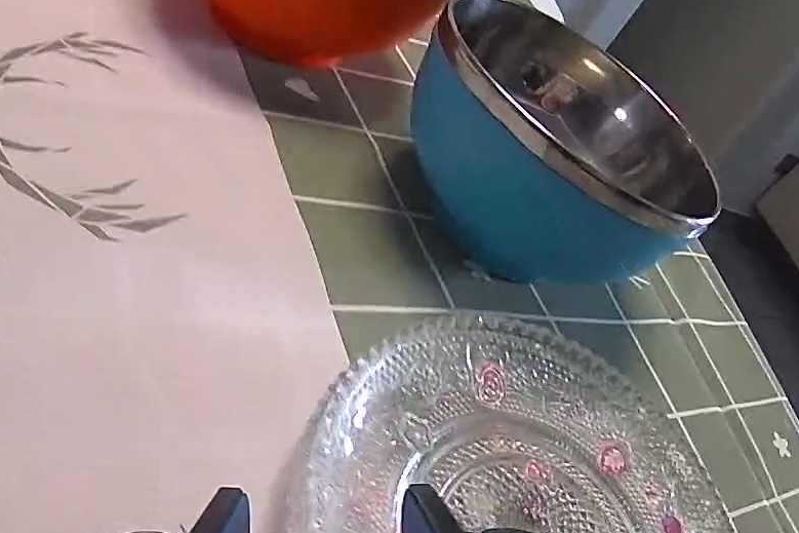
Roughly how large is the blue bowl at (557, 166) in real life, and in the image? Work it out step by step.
Actual size: about 11.0 cm
Edges: (429, 43), (651, 265)
Size in the image = sqrt((651 - 429)^2 + (265 - 43)^2) = 314 px
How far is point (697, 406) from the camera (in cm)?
30.3
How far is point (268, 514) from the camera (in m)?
0.184
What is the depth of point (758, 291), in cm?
229.8
